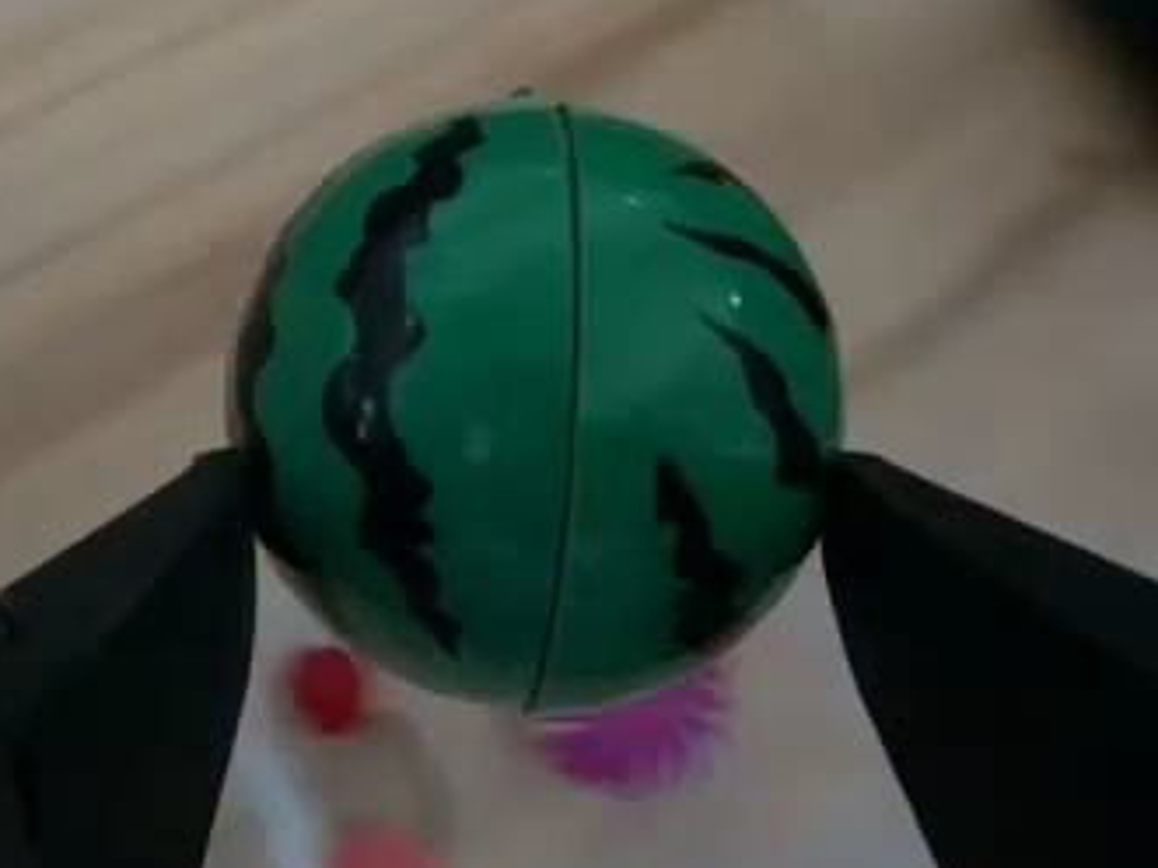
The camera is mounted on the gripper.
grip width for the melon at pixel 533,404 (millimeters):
52
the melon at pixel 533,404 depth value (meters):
0.089
